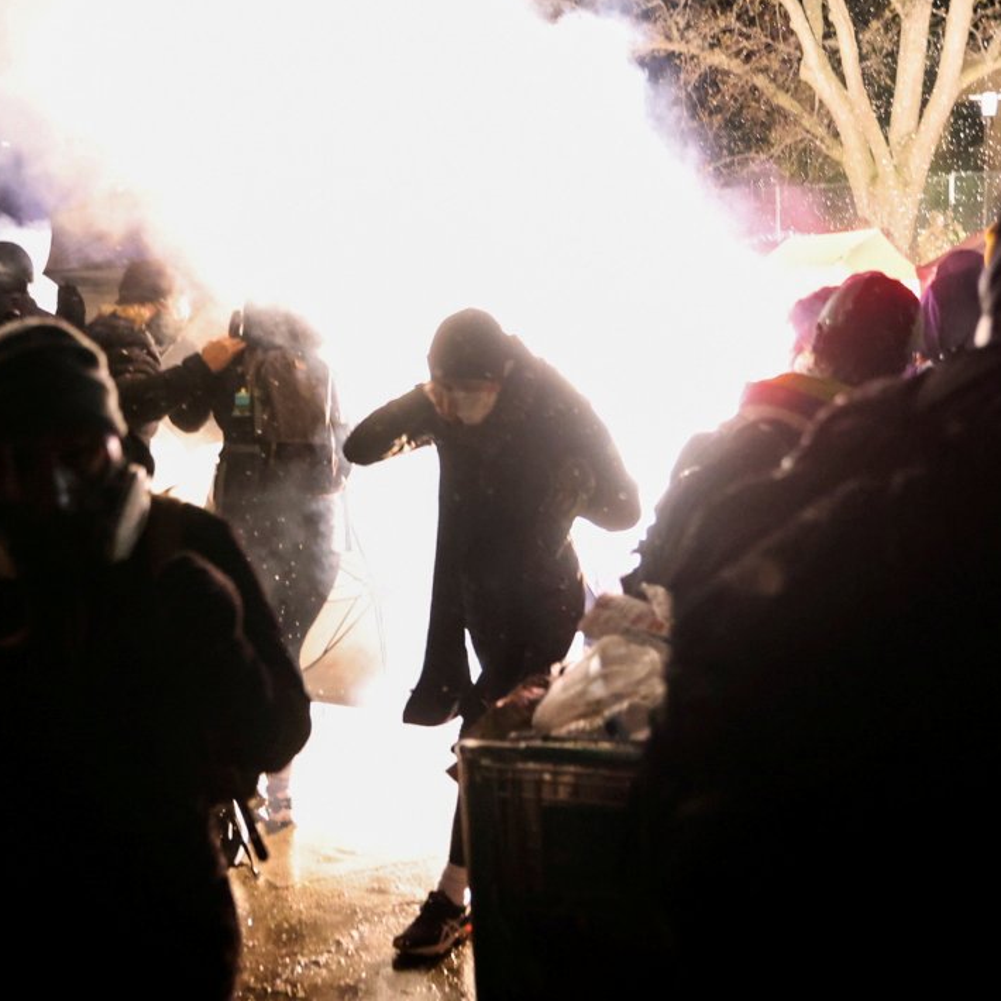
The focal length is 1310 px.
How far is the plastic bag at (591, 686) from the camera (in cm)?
302.9
